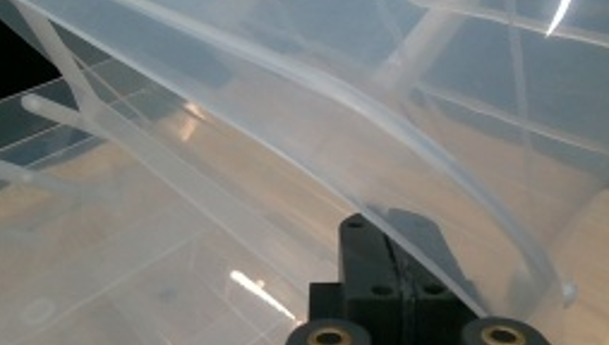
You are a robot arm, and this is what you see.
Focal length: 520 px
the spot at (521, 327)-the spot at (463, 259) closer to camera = spot at (521, 327)
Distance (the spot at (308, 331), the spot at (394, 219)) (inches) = 1
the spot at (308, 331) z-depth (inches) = 3
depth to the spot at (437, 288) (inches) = 3
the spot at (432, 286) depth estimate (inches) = 3
